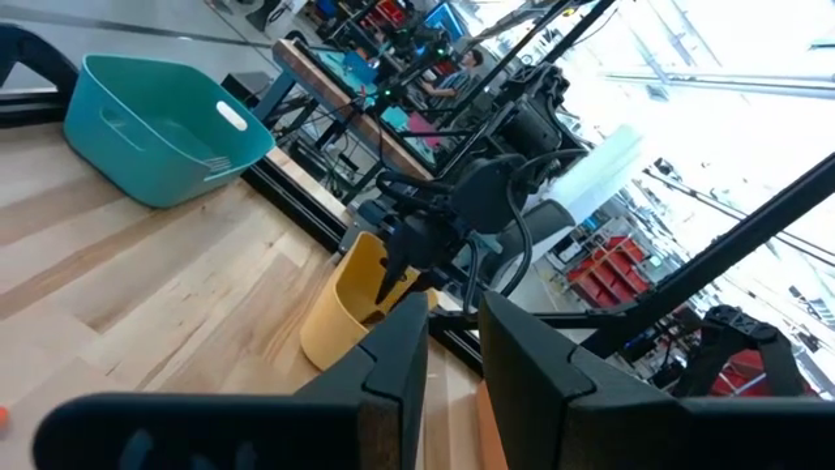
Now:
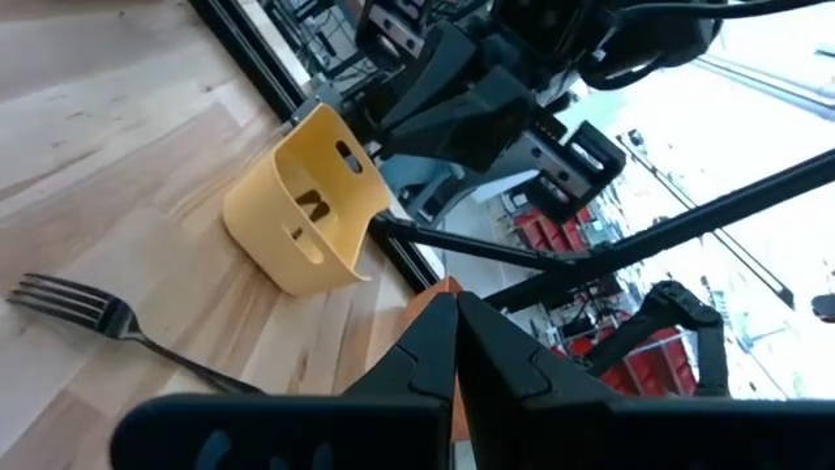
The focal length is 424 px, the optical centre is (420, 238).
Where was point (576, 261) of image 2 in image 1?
[626, 312]
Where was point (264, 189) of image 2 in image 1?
[329, 317]
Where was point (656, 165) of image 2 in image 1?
[694, 188]
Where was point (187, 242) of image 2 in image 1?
[280, 377]
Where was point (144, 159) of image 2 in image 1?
[237, 317]
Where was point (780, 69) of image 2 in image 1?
[784, 69]
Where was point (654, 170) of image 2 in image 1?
[693, 193]
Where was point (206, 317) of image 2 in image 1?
hidden
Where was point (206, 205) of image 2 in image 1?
[288, 343]
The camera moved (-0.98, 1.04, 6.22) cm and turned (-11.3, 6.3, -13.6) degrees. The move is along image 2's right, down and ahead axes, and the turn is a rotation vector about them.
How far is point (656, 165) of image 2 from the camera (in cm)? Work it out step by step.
Match in image 1: (694, 188)
Lens distortion: small
Without the rotation = (694, 188) rotated by (11.3, -6.3, 13.6) degrees = (652, 166)
Parallax in x = 652 − 656 = -4 px, too small to triangulate
Depth ≈ 422.7 cm
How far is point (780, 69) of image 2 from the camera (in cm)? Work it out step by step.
Match in image 1: (784, 69)
Lens distortion: small
Without the rotation = (784, 69) rotated by (11.3, -6.3, 13.6) degrees = (772, 73)
Parallax in x = 772 − 780 = -8 px, too small to triangulate
Depth ≈ 290.5 cm
